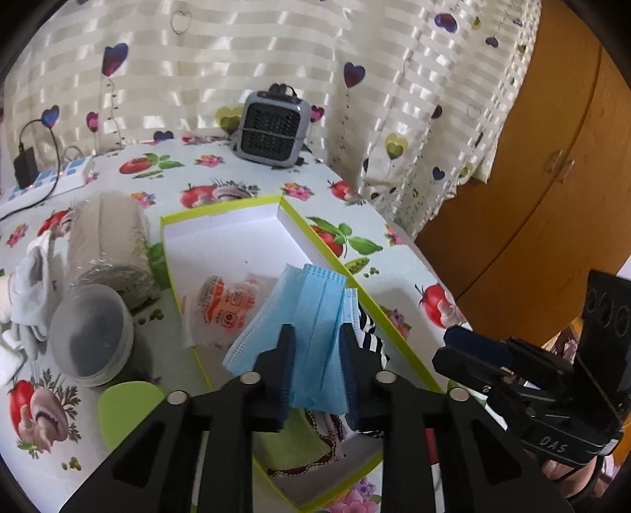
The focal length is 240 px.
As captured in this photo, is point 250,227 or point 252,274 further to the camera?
point 250,227

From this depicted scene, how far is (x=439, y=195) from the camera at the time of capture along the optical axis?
30.14 inches

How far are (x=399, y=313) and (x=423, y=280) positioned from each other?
3.12 inches

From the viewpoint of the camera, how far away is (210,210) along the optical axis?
0.246m

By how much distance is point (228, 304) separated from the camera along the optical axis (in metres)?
0.168

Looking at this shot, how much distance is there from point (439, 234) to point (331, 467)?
972mm

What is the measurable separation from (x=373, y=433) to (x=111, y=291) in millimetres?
217

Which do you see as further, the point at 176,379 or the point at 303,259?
the point at 303,259

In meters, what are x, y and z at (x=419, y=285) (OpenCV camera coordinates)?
(0.140, 0.023, 0.304)

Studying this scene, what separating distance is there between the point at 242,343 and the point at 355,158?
52.6 centimetres

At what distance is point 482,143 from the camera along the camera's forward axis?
60.9 centimetres

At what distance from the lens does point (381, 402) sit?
70mm

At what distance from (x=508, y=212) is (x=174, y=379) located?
100.1cm

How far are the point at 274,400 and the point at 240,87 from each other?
21.17 inches

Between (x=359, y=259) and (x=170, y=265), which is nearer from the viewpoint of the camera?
(x=170, y=265)

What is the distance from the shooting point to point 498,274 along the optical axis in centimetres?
73.6

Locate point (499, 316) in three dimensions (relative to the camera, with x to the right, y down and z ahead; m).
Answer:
(0.734, 0.190, 0.749)

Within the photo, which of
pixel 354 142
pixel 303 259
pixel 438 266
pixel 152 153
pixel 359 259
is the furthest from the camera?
pixel 438 266

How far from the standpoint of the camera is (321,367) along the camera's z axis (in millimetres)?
129

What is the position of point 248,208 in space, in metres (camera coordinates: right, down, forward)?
(-0.079, -0.071, 0.276)

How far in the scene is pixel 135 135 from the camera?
34.6 cm

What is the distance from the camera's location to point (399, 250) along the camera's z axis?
0.339 metres

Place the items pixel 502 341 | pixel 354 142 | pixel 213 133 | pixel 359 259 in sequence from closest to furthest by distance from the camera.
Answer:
1. pixel 502 341
2. pixel 359 259
3. pixel 213 133
4. pixel 354 142
